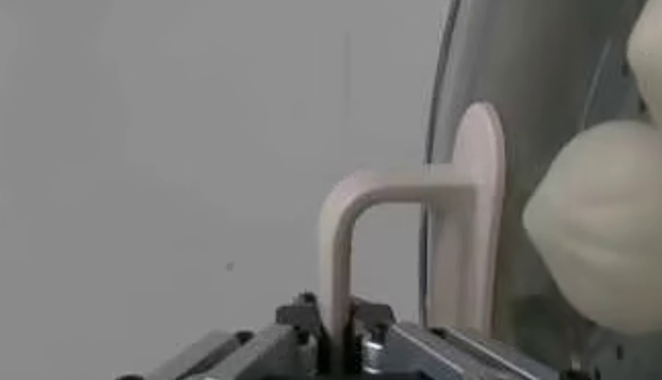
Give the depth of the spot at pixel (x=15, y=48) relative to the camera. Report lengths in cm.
47.0 centimeters
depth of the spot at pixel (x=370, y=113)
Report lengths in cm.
50.5 centimeters
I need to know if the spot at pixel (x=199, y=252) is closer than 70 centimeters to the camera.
yes
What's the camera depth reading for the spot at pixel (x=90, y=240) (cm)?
49.9 centimeters
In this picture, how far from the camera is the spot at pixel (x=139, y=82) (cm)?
48.3 centimeters
